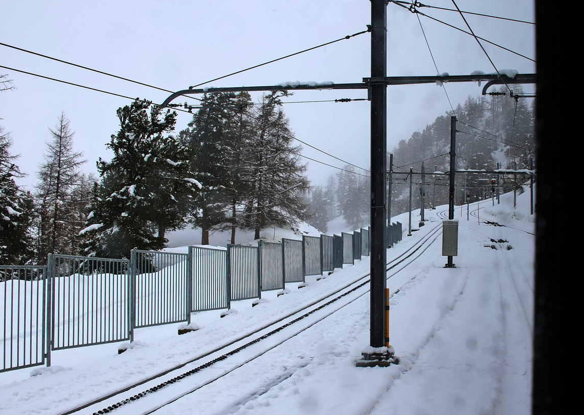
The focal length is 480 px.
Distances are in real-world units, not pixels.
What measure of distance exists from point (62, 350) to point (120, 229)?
20.5 metres

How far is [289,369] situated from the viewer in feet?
25.7

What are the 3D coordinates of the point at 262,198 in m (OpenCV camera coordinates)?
(-2.66, -0.78, 41.97)

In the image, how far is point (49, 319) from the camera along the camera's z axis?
833 cm

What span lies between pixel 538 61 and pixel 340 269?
2582 centimetres

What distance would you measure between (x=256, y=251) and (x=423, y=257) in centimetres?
1466

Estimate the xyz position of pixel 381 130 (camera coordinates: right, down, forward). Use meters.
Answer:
(1.55, -1.34, 8.31)

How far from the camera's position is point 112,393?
672 cm

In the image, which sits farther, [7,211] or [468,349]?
[7,211]

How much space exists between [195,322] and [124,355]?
3.28 m

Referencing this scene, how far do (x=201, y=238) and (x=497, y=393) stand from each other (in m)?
45.7

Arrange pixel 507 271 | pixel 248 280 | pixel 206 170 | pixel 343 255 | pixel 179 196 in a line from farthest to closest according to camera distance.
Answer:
1. pixel 206 170
2. pixel 179 196
3. pixel 343 255
4. pixel 507 271
5. pixel 248 280

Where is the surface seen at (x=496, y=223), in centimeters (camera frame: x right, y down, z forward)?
(2228, 174, 5336)

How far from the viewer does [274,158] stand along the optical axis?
42247 millimetres

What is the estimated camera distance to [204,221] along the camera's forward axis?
4416cm

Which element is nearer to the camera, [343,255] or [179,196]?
[343,255]

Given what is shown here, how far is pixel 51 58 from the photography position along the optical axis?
29.7ft

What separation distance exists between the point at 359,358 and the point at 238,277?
26.3 ft

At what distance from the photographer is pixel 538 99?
166cm

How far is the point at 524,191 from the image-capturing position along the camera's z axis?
268 ft

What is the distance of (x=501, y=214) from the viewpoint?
63695 mm

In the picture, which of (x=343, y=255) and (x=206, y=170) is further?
(x=206, y=170)

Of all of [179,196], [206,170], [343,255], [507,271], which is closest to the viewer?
[507,271]
